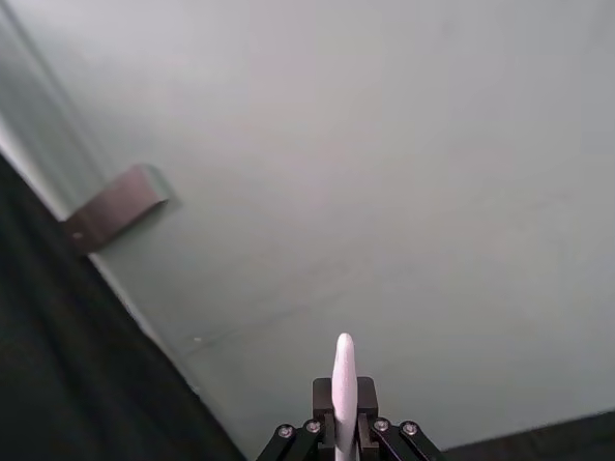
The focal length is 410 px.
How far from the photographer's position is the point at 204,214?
0.826 meters

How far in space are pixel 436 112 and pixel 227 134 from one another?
1.218 feet

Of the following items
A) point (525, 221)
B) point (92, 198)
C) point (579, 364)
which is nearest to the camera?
point (525, 221)

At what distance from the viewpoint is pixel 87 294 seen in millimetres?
898

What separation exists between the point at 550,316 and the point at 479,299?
0.393 ft

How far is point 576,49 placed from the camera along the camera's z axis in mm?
572

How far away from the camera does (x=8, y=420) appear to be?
0.768m

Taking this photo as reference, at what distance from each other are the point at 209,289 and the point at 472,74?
647 millimetres

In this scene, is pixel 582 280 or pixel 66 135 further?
pixel 66 135

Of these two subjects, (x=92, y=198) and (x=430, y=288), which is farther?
(x=92, y=198)

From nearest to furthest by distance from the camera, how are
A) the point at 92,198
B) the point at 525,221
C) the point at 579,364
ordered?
the point at 525,221, the point at 579,364, the point at 92,198

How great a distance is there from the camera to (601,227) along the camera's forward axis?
632 mm

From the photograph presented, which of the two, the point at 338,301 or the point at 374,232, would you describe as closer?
the point at 374,232

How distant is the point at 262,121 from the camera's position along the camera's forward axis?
2.407 ft

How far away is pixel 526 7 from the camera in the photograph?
0.574m

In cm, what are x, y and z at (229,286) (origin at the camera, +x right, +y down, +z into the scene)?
(-16.5, 11.9, 86.5)

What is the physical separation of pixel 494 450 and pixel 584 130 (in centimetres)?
47.2

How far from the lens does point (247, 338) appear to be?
892 mm

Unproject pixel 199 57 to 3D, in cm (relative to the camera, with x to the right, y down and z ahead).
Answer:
(-19.1, -30.5, 72.5)

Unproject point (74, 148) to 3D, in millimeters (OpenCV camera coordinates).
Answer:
(-492, -172, 865)

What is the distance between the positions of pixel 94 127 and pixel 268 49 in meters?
0.406

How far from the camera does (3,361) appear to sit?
0.789 meters

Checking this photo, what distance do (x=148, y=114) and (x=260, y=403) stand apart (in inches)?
26.45
